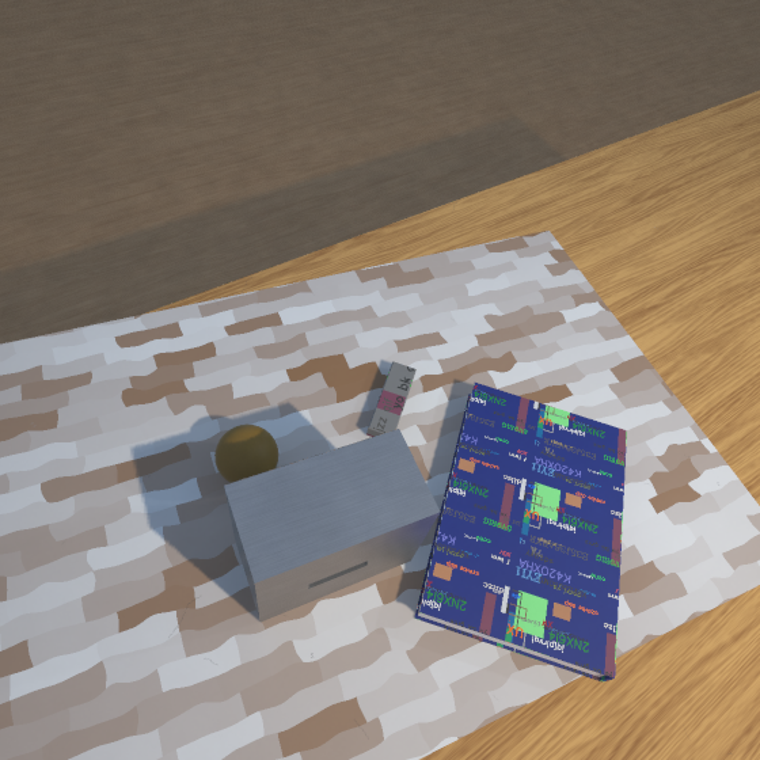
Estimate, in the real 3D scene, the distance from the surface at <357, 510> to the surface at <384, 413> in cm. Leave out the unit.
12.9
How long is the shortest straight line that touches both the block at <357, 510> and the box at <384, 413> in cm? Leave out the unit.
3.6
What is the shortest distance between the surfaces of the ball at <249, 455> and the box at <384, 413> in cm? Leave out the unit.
6.5
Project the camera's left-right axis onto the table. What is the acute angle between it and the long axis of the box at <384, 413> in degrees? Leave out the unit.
73
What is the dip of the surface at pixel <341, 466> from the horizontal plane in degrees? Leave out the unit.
0
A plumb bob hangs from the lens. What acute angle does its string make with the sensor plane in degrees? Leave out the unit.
56
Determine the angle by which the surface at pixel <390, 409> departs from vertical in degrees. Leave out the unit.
90
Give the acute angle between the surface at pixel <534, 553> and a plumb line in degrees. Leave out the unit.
90
